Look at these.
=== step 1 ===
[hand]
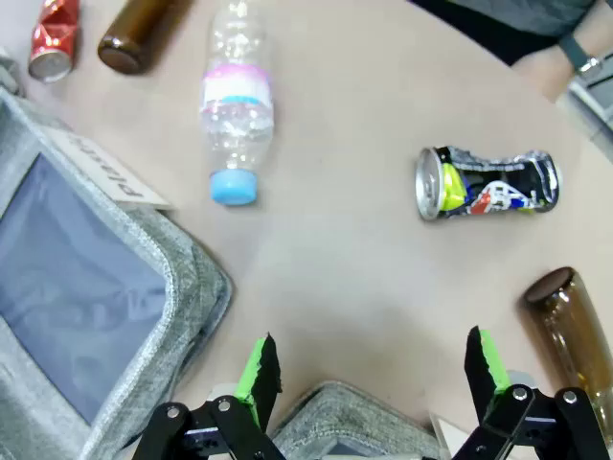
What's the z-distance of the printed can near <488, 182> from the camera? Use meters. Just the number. 0.211
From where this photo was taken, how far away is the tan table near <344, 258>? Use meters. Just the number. 0.246
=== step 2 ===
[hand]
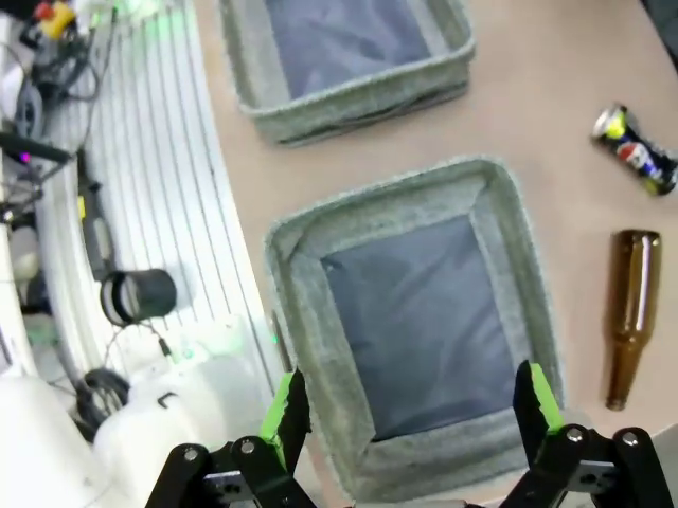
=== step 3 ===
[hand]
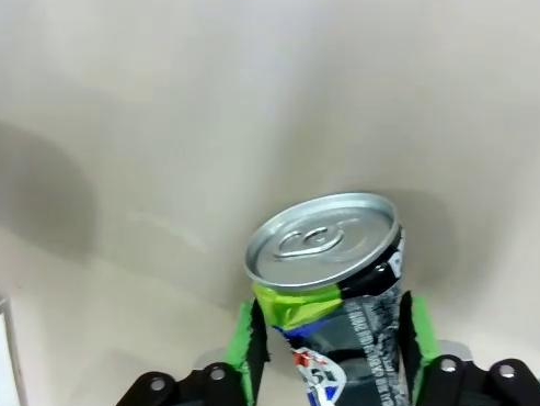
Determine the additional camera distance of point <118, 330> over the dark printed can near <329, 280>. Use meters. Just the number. 0.066
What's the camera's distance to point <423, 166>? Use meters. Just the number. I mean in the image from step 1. 0.238
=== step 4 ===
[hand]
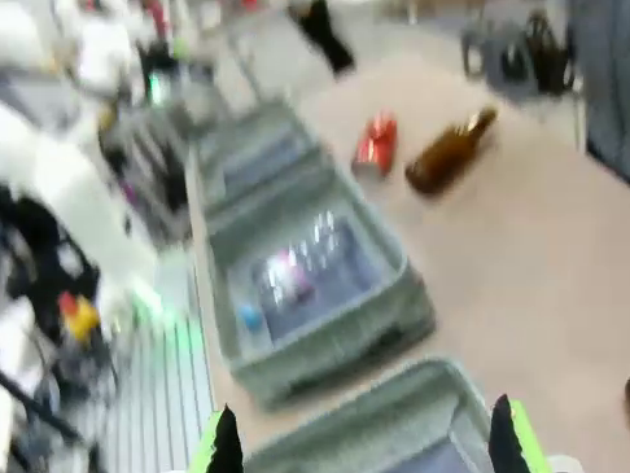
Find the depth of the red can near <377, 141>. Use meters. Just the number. 0.717
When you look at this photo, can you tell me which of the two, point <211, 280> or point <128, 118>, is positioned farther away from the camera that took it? point <128, 118>
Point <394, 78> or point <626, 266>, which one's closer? point <626, 266>
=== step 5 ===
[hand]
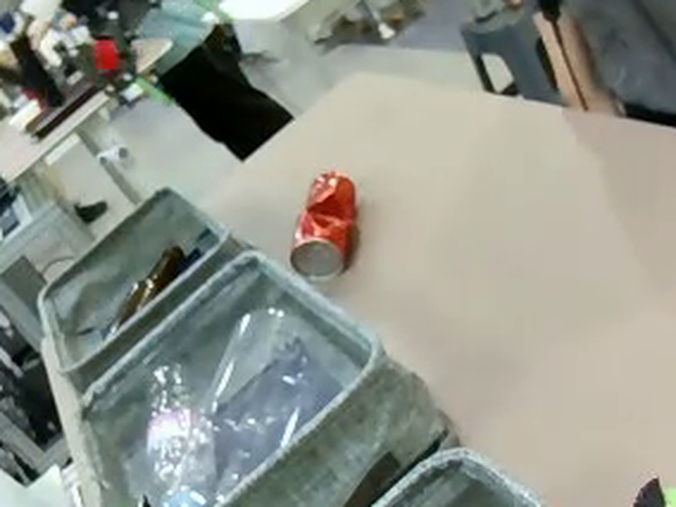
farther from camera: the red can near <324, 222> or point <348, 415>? red can near <324, 222>
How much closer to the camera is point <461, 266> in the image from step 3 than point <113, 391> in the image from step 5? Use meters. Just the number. 0.583
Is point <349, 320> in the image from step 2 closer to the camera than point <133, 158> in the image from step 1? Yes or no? No
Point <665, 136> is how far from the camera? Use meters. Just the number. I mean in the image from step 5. 0.672
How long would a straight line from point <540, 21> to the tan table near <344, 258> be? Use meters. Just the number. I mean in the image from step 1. 0.331
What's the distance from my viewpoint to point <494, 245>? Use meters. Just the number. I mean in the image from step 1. 0.243
